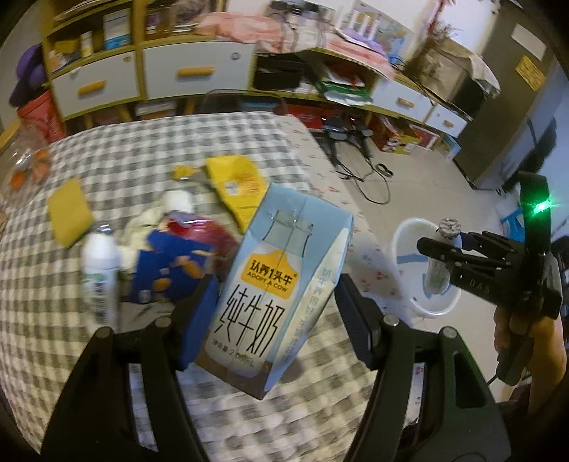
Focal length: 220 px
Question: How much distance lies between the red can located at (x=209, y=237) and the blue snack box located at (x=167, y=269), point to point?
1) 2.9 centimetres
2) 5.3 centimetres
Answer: 2)

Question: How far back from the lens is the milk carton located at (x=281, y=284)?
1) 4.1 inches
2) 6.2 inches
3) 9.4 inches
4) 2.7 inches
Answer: 1)

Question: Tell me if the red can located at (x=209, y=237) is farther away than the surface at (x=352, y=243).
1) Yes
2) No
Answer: 2)

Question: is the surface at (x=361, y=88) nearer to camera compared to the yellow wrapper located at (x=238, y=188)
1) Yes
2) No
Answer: 2)

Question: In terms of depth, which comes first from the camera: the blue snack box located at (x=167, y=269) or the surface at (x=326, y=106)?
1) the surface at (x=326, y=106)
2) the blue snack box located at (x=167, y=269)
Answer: 2)

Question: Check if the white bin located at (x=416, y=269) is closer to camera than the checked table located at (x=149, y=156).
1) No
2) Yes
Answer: 1)

